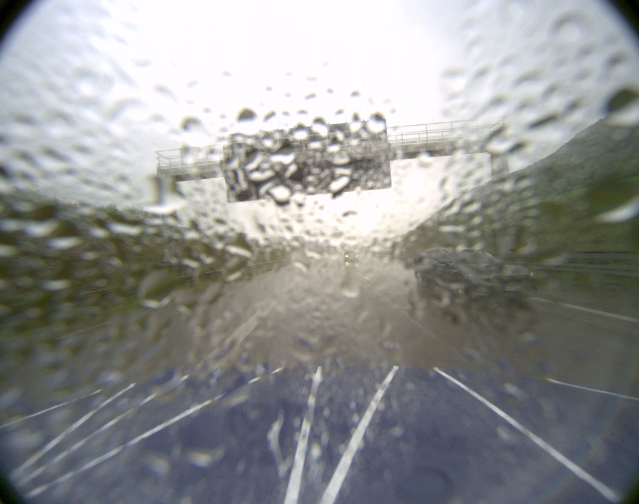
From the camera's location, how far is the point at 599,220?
32.5 m

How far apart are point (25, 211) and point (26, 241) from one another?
9.19 ft

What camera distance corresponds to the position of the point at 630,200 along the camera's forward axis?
105 ft

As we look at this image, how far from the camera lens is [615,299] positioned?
309 inches

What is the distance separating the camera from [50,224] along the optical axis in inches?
483

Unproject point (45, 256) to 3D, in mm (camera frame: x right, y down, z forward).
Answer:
(-11389, 98, 9278)

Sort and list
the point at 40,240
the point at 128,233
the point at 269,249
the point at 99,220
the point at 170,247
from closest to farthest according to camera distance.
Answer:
the point at 40,240 → the point at 170,247 → the point at 99,220 → the point at 128,233 → the point at 269,249

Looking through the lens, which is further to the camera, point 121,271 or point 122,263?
point 122,263

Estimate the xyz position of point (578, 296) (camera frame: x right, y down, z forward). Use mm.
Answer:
(10378, 1680, 9024)

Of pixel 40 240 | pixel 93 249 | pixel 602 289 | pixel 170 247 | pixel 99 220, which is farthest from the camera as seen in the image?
pixel 99 220

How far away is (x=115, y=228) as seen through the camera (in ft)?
52.2

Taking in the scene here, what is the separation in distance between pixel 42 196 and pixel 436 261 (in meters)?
20.4

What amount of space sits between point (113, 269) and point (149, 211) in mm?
10449

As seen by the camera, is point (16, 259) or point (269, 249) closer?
point (16, 259)

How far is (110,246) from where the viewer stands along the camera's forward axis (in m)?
12.7

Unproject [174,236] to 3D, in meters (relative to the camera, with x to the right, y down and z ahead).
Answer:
(-9.41, -1.14, 14.47)

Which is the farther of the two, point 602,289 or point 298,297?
point 602,289

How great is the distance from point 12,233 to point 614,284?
945 inches

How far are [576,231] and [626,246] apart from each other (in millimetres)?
9686

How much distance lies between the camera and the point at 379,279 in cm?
1262

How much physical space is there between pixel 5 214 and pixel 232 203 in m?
10.0

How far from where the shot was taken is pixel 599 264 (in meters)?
10.0

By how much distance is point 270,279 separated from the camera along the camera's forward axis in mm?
14161
